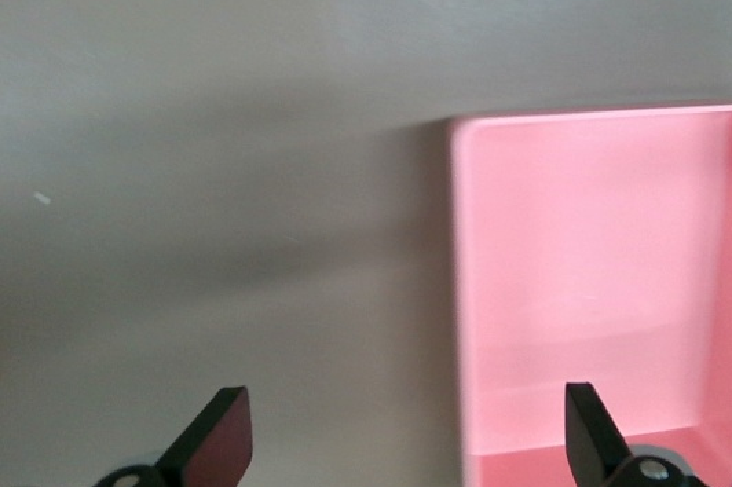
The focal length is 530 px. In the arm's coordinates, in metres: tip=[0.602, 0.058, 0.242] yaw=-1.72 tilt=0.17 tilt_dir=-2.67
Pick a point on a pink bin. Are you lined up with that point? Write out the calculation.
Pink bin: at (643, 251)
Spot straight below the gripper: (392, 197)
Gap right in the image ~ 0.202 m
Gap up in the image ~ -0.055 m
Image right, in the arm's axes = (cos(yaw), sin(yaw)) = (cos(-1.72), sin(-1.72)) = (-0.149, -0.989)
Image up, in the arm's axes = (-sin(yaw), cos(yaw)) = (0.989, -0.149)
Move = gap right * image right + gap up * image up = 0.202 * (-0.149, -0.989) + (-0.055) * (0.989, -0.149) = (-0.084, -0.192) m
New position = tip + move = (0.602, 0.058) + (-0.084, -0.192) = (0.518, -0.134) m
Distance to move = sqrt((-0.084)**2 + (-0.192)**2) = 0.210 m
Lined up (within 0.02 m)? 0.210 >= 0.02, so no
